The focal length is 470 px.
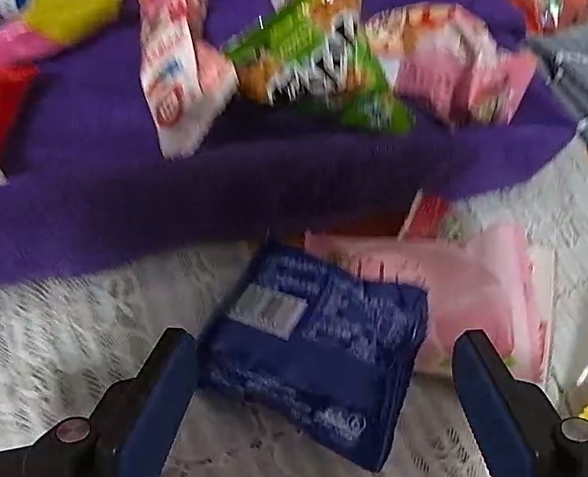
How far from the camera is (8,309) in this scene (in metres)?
0.12

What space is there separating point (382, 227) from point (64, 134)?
12.4 centimetres

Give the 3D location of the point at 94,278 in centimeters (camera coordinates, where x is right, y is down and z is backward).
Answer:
(-6.1, 1.2, -13.3)

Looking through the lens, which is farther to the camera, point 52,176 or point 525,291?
point 525,291

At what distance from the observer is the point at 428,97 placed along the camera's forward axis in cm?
20.2

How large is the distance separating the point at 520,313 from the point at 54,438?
0.416 feet

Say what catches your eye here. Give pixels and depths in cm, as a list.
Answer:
- dark blue packet (318, 366): 11.7 cm
- purple cloth basket (90, 221): 11.6 cm
- pink packet (478, 290): 13.3 cm

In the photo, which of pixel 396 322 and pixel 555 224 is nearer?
pixel 396 322

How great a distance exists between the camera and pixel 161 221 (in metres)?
0.13

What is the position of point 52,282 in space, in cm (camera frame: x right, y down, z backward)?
(-7.3, 1.4, -12.8)

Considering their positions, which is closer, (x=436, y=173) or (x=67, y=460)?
(x=67, y=460)

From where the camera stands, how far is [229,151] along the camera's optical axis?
0.13 meters

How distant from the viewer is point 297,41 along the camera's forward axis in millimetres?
151

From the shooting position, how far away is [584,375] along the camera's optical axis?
17.7 centimetres

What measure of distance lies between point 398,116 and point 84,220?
129 mm

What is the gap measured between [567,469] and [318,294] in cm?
8.0

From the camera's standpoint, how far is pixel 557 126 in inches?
7.90

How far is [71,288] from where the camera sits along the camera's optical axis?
0.13 meters
